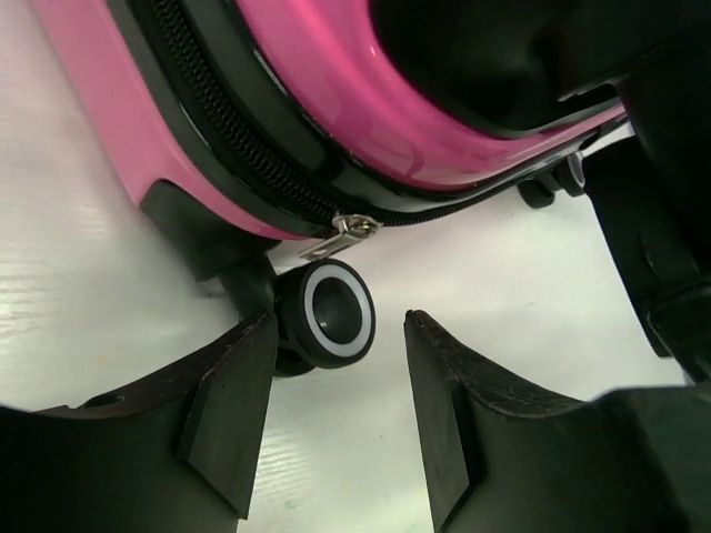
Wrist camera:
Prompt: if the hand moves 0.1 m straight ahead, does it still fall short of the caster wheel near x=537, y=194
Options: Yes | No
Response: Yes

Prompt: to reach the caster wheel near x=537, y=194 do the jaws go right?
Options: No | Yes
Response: Yes

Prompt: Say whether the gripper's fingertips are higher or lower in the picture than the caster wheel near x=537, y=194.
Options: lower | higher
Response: lower

